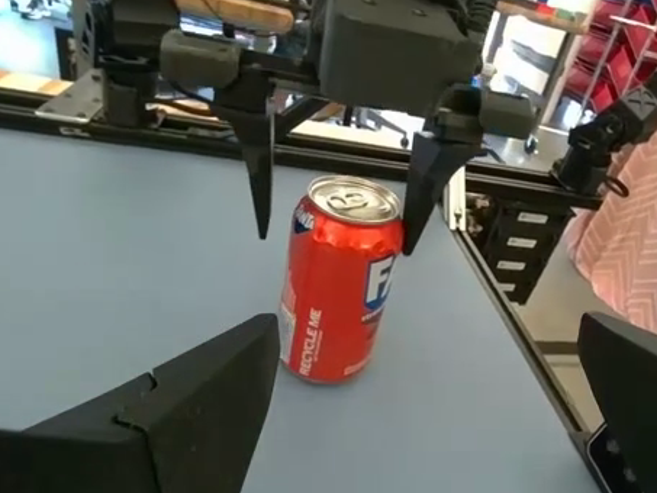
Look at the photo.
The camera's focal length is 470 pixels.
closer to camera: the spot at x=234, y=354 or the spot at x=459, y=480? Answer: the spot at x=234, y=354
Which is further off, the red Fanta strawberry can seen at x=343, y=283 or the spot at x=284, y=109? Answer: the spot at x=284, y=109
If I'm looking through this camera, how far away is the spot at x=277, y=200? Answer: around 53.6cm
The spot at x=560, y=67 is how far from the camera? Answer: around 367.4cm
